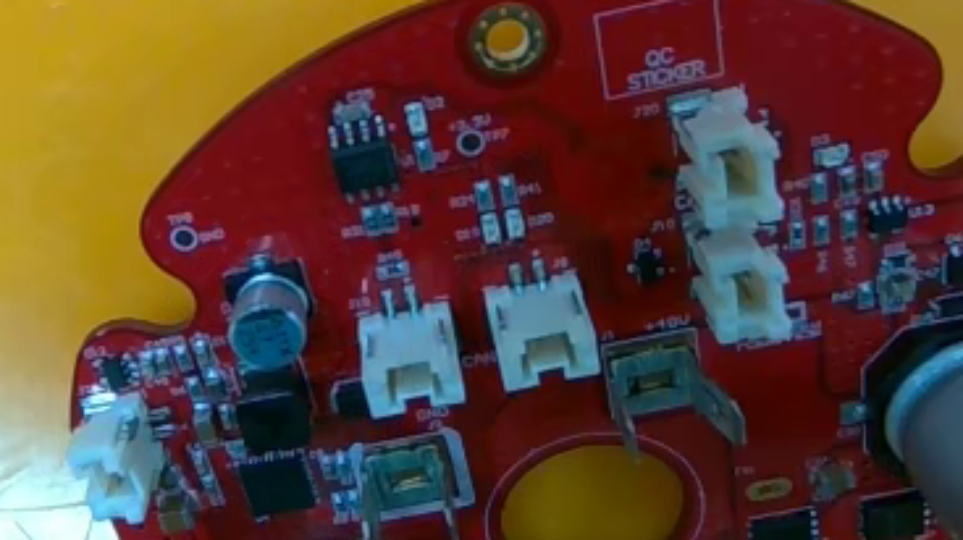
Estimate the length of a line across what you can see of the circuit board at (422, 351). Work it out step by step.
Real size ≈ 7.0 cm
Endpoints: (98, 329), (876, 382)
Size in the image = √((876 - 98)² + (382 - 329)²) = 780 px
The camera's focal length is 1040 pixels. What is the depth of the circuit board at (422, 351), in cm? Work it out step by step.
Depth = focal length · real size / size in the image = 1040 · 7.0 / 780 = 9.3 cm
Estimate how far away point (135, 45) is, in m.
0.097
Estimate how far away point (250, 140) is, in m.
0.085
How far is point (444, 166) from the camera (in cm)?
8.5
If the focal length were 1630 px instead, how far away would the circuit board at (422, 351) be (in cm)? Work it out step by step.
Depth = focal length · real size / size in the image = 1630 · 7.0 / 780 = 14.6 cm
